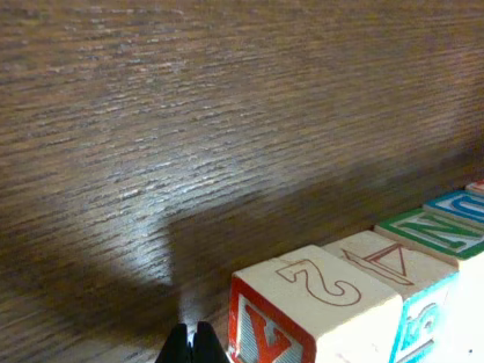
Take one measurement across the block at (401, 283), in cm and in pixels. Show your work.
Actual span ≈ 3.7 cm
Edge pixels: (379, 234), (431, 349)
Apparent span = √((431 - 379)² + (349 - 234)²) = 126 px
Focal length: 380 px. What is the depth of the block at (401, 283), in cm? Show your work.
Distance from the camera = focal length · actual span / apparent span = 380 · 3.7 / 126 = 11.2 cm
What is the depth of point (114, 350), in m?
0.089
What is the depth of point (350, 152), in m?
0.111
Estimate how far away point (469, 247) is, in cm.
11.5
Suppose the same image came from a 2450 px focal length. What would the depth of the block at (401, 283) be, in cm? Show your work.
Distance from the camera = focal length · actual span / apparent span = 2450 · 3.7 / 126 = 71.9 cm
